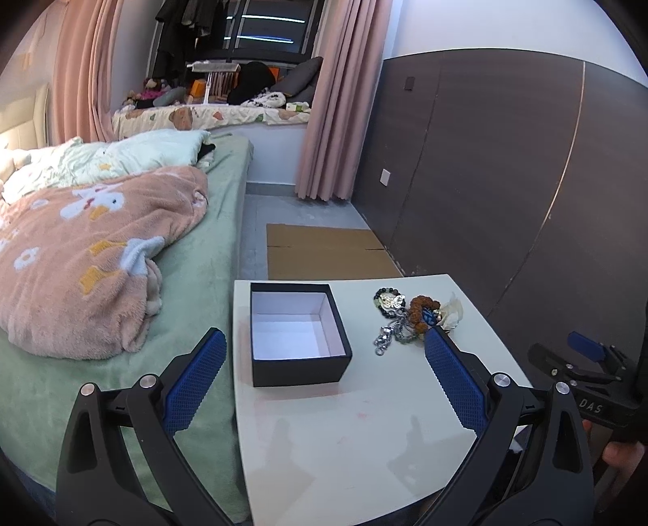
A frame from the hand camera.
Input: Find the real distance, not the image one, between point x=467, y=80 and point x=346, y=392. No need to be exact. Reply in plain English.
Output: Around 1.22 m.
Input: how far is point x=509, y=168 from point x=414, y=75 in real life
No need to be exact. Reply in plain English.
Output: The distance is about 0.88 m.
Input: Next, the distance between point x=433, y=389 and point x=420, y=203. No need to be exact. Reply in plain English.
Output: Around 1.04 m.
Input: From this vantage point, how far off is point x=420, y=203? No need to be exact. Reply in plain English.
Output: Its depth is about 1.16 m.
